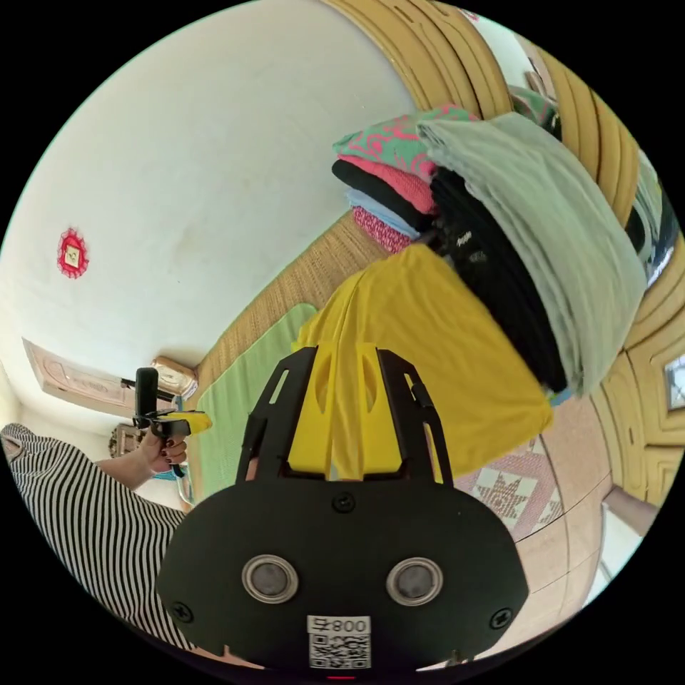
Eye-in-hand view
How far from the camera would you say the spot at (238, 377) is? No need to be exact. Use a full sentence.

The distance from the camera to the spot at (238, 377) is 1.07 m.

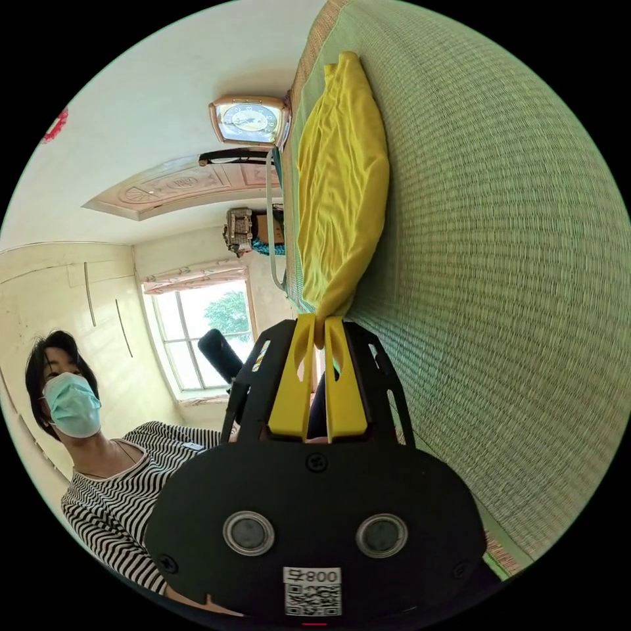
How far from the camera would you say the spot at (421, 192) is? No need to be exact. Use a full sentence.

The distance from the camera to the spot at (421, 192) is 0.12 m.

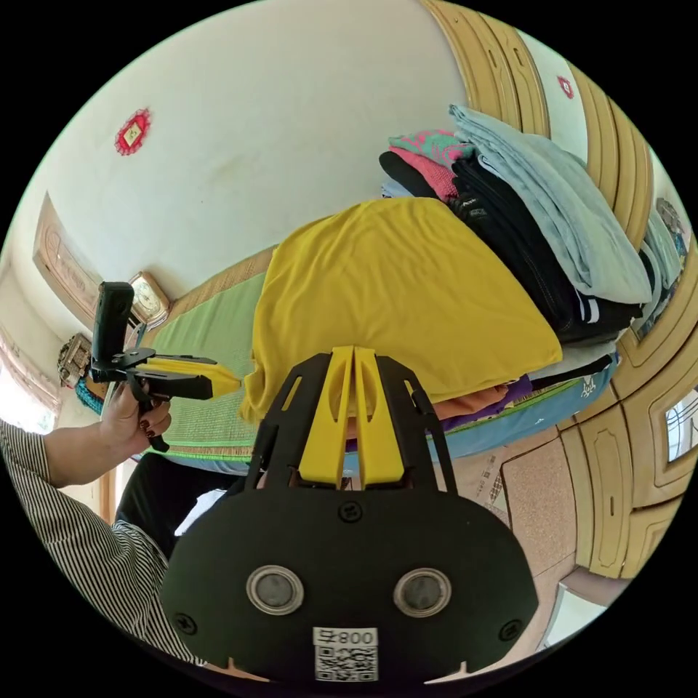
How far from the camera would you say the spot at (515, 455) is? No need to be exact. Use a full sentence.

The distance from the camera to the spot at (515, 455) is 0.76 m.

